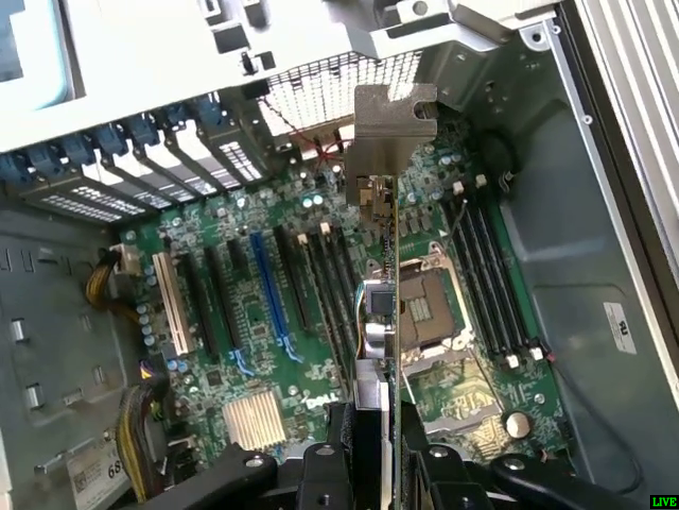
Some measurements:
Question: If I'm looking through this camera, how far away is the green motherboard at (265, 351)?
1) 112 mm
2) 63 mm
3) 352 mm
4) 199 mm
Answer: 3

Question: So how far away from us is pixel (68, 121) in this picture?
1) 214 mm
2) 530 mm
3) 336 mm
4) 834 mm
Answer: 1

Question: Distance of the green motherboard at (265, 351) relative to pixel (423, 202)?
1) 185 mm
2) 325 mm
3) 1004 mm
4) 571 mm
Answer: 1

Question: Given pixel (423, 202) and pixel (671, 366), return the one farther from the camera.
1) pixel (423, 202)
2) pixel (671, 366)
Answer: 1

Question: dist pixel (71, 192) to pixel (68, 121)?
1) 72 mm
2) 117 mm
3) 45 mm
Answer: 1

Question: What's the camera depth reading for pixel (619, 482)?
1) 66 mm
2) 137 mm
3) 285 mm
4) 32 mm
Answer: 3

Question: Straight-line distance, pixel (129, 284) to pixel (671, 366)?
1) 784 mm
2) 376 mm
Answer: 2

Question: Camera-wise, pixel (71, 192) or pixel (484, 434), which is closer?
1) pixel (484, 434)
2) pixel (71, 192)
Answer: 2

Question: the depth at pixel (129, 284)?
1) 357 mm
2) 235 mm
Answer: 1

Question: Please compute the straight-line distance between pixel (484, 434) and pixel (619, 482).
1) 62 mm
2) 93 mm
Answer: 2

